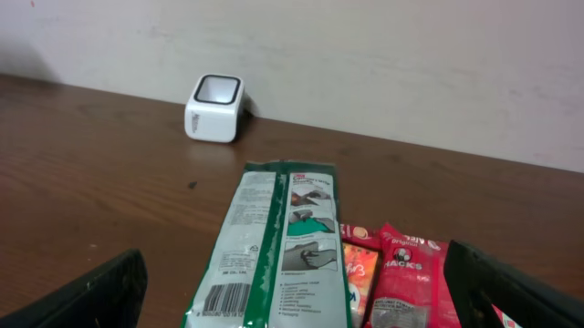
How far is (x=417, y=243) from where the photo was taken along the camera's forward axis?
315 mm

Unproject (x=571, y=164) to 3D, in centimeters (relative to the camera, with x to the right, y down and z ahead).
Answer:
(54.5, 0.3, 56.7)

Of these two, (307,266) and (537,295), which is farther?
(307,266)

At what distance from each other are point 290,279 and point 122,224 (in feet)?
0.670

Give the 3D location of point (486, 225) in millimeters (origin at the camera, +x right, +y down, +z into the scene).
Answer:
(267, 85, 396)

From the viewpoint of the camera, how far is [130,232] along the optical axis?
321mm

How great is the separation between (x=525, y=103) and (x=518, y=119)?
32 mm

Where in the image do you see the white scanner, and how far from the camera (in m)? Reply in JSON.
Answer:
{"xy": [216, 107], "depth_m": 0.496}

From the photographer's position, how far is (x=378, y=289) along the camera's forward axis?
25.9 centimetres

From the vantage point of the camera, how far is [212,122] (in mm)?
502

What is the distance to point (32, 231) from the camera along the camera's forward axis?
0.307 meters

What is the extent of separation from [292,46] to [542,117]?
478 mm

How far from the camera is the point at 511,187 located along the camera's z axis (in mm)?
491

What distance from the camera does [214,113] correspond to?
0.495 metres

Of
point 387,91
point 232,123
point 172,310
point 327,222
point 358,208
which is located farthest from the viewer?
point 387,91

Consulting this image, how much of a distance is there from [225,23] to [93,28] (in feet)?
0.976

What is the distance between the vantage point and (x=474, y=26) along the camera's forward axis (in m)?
0.489

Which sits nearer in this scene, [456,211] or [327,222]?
[327,222]

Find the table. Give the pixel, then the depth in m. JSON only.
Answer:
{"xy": [90, 173], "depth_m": 0.405}

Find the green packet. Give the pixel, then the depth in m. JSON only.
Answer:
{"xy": [274, 237], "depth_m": 0.309}
